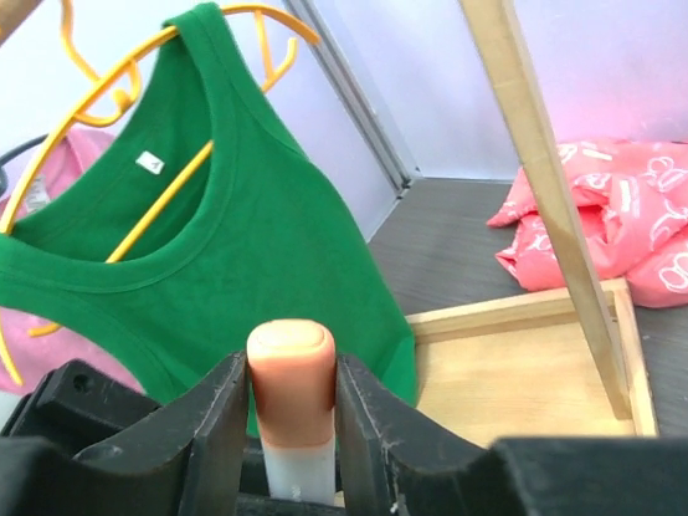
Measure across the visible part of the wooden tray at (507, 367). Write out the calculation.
Real span ≈ 24.3 cm
Opposite edges: (420, 392), (642, 356)
Span in pixels = √((642 − 420)² + (392 − 356)²) = 225 px
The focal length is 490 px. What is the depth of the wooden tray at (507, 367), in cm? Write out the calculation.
Depth = focal length × real span / span in pixels = 490 × 24.3 / 225 = 52.9 cm
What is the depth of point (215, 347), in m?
0.433
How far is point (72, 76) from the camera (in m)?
0.594
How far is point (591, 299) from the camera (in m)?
0.354
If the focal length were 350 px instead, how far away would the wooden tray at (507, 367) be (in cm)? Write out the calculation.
Depth = focal length × real span / span in pixels = 350 × 24.3 / 225 = 37.8 cm
